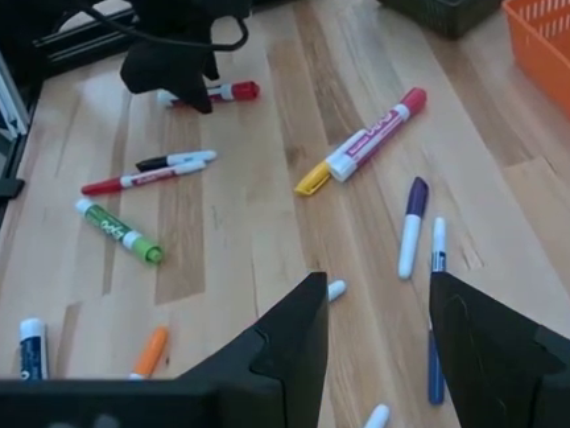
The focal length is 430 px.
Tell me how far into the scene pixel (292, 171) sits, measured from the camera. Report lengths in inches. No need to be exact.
16 in or so.

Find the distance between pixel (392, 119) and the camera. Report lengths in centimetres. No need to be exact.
The depth is 38 cm.

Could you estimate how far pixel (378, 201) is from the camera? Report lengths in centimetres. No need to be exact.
Around 36 cm.

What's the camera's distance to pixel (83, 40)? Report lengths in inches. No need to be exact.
The depth is 25 in.

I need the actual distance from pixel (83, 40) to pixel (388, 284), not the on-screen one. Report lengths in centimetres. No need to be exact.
About 57 cm.

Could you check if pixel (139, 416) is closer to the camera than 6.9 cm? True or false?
True.

